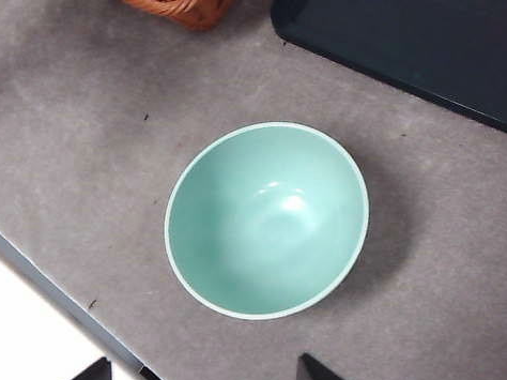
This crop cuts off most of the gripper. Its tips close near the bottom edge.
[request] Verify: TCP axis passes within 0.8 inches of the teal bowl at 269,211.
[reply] Nope.
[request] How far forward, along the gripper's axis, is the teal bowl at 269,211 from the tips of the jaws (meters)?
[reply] 0.218
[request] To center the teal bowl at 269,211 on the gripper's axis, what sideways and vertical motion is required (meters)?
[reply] 0.046 right / 0.020 down
